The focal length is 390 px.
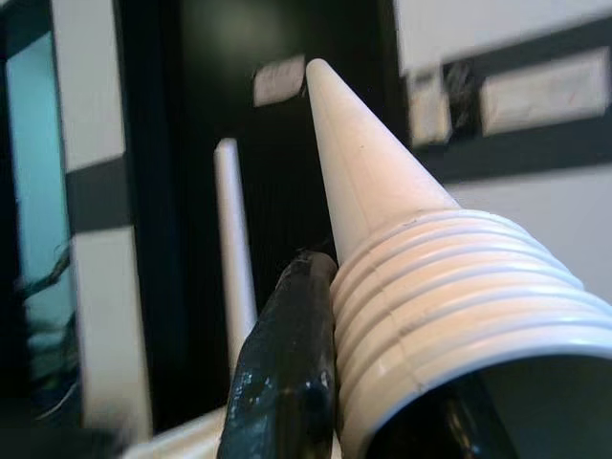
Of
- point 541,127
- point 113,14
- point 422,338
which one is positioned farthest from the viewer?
point 113,14

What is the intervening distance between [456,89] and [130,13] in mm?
829

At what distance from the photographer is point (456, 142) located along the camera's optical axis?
67.4cm

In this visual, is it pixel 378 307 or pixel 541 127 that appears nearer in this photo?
pixel 378 307

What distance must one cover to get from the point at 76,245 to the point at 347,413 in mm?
1224

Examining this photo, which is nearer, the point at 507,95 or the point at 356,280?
the point at 356,280

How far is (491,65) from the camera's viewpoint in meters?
0.64

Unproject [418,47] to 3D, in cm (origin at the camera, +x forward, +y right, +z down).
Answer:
(71.1, 20.8, -32.5)

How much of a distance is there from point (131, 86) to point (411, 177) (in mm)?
1046

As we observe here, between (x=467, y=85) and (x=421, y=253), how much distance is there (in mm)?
699

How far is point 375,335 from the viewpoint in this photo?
61mm

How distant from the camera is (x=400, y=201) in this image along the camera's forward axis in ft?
0.26

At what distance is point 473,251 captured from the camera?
2.44 inches

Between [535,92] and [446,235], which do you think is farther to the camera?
[535,92]

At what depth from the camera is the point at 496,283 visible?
62 millimetres

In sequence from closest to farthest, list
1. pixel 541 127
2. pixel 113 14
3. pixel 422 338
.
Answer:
1. pixel 422 338
2. pixel 541 127
3. pixel 113 14

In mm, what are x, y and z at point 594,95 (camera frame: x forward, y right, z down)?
(568, 426, -189)

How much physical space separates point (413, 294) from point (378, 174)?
0.120ft

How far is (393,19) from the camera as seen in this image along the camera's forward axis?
74.1 cm

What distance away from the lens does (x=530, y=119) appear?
2.014 feet

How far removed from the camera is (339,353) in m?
0.06

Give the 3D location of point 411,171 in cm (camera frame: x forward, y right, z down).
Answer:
(9.0, 2.5, -1.2)
